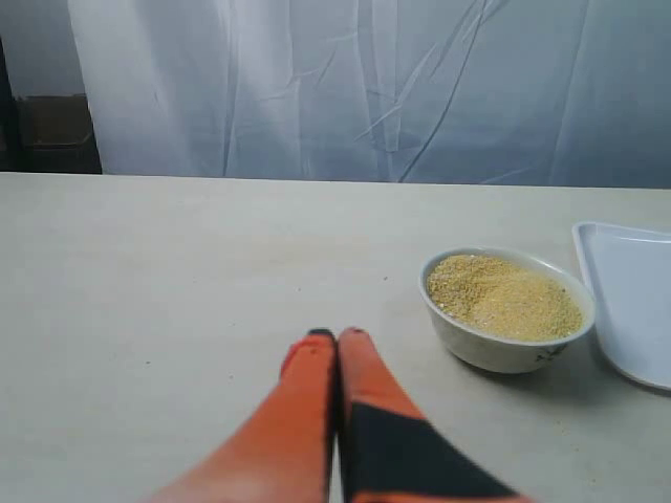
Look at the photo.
How far back from the lens is the surface at (477, 444) in centimeters? No need to be exact. Reply in plain English.
Roughly 34 centimetres.
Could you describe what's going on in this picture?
A gripper with reddish-orange and black fingers reaches over a pale, mostly empty tabletop. On the right there is a light-coloured bowl filled with yellowish grains, next to a white tray that is partly out of view. A wrinkled, pale bluish sheet hangs behind the table.
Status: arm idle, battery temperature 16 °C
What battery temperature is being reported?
16 °C
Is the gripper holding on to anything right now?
No, it doesn't appear to be holding anything.
How far is the bowl seen at (493, 346) located from the tray seen at (635, 299) in centimeters? No need to be exact. Reply in plain English.
The distance is about 21 centimetres.
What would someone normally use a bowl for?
Holding food or ingredients
Is it the case that the bowl seen at (493, 346) is closer to the camera than the tray seen at (635, 299)? Reply YES or NO.
YES.
